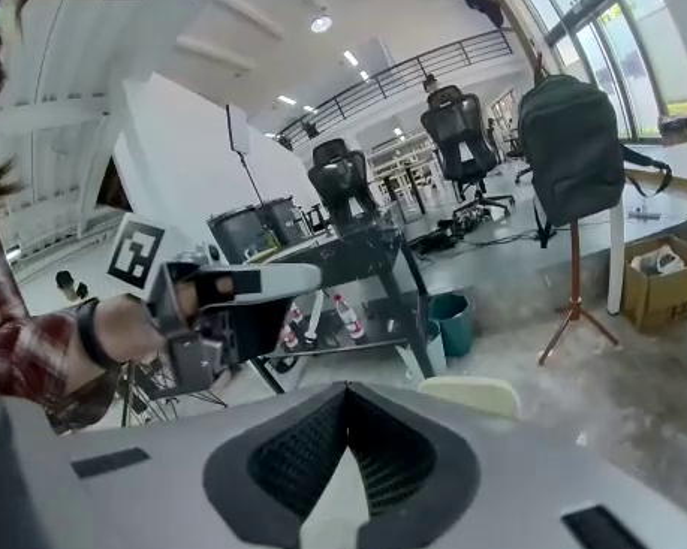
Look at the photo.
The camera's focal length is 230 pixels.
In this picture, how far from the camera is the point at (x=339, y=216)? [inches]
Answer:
79.1
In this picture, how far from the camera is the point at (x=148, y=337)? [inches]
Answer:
5.9
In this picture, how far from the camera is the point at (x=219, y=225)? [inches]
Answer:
72.6
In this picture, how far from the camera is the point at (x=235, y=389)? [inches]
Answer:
67.4
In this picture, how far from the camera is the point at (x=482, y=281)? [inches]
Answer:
43.6
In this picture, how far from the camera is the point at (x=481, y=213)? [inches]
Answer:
74.5
